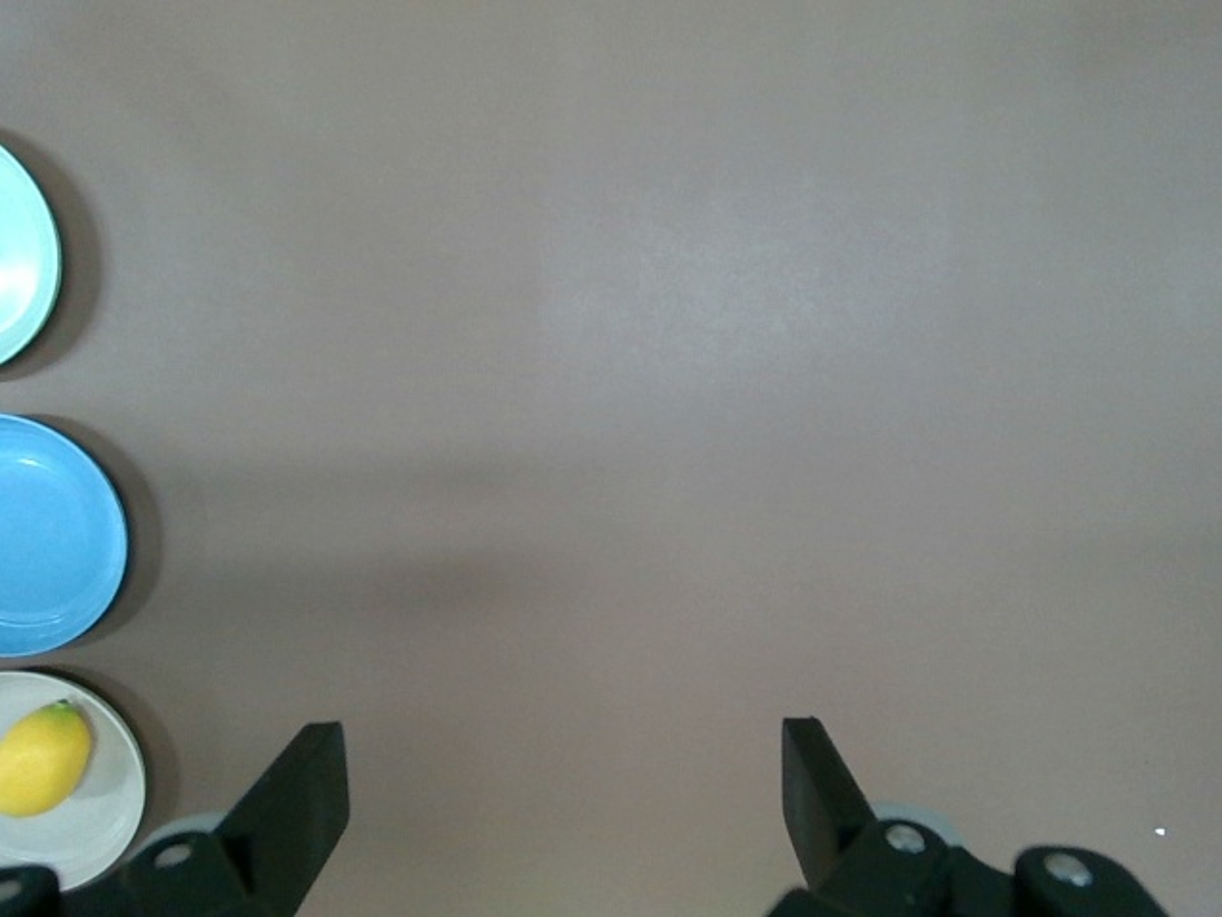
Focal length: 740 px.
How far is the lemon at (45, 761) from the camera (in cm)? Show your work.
Physical size ≈ 8.1 cm
Opposite edges: (45, 705), (45, 810)
Size in the image = 810 − 705 = 105 px
Depth = focal length × physical size / size in the image = 740 × 8.1 / 105 = 57.1 cm
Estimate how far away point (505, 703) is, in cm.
64.1
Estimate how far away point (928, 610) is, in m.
0.640
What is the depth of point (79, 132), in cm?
56.8
